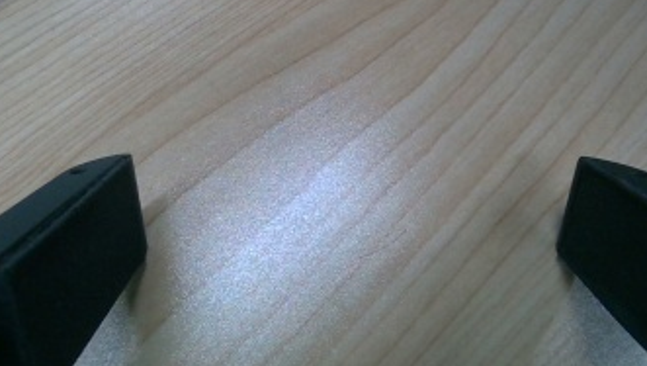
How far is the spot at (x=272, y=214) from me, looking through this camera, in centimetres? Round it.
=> 10 cm.
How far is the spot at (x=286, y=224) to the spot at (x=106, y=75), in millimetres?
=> 64 mm.
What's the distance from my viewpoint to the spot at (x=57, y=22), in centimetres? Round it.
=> 12 cm.
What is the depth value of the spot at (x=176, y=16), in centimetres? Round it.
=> 12 cm.
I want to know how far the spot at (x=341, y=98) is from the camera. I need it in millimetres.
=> 112 mm.
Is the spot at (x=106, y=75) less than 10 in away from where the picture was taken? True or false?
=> True.
